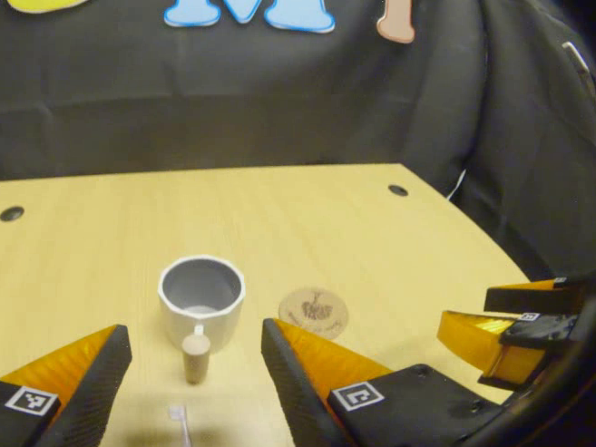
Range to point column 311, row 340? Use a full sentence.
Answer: Point column 311, row 340 sits 13.2 cm from the camera.
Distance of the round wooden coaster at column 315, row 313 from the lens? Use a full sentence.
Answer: The round wooden coaster at column 315, row 313 sits 37.0 cm from the camera.
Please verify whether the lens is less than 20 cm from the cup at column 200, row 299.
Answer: no
